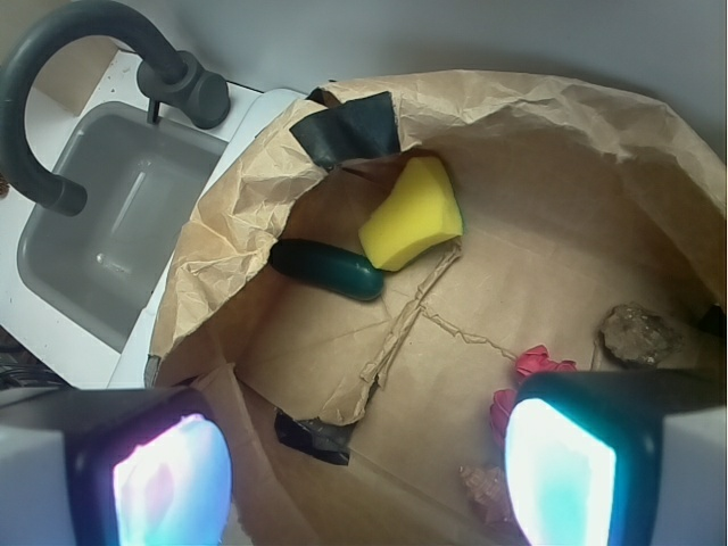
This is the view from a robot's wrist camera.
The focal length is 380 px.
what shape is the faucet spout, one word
Curved
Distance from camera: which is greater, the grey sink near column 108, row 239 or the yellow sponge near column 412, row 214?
grey sink
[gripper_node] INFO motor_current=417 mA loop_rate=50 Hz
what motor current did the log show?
The log shows a motor current of 417 mA.
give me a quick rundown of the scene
The camera looks down into an open brown paper bag holding a few loose items, including a yellow sponge-like block, a dark green rounded object, something pinkish-red and a rough rock-like lump. A grey sink with a dark curved faucet is at the upper left. Two gripper fingers with bright glowing pads stick in at the bottom.
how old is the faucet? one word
Unknown
